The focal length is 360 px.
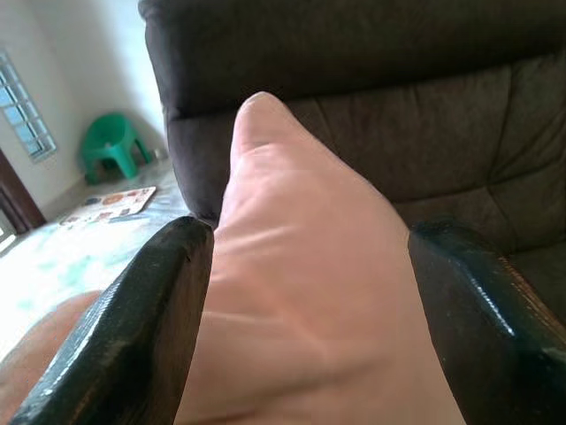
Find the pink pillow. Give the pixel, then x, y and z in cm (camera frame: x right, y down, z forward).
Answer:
(301,291), at (0.7, 3.8, 16.5)

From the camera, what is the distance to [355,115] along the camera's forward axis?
1.889 ft

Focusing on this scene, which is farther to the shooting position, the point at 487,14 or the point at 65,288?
the point at 65,288

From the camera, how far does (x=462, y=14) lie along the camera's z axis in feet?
1.729

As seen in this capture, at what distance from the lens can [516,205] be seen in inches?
23.48

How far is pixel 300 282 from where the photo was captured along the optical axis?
0.171 m

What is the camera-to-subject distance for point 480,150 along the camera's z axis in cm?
58.0

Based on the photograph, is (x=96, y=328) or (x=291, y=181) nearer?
(x=96, y=328)

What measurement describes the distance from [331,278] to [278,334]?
0.050 meters

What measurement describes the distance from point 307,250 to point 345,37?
1.474 ft

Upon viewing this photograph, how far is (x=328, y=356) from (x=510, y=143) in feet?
1.927

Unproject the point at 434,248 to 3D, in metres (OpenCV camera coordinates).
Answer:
(0.035, 0.009, 0.082)

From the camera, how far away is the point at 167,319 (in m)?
0.064

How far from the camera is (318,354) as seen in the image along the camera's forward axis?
0.462 feet

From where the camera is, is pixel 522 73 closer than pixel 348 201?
No

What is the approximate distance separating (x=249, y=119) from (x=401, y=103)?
0.316 metres

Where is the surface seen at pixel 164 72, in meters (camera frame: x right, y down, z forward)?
(-0.200, -0.229, 0.589)

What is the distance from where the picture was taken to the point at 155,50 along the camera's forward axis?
23.13 inches
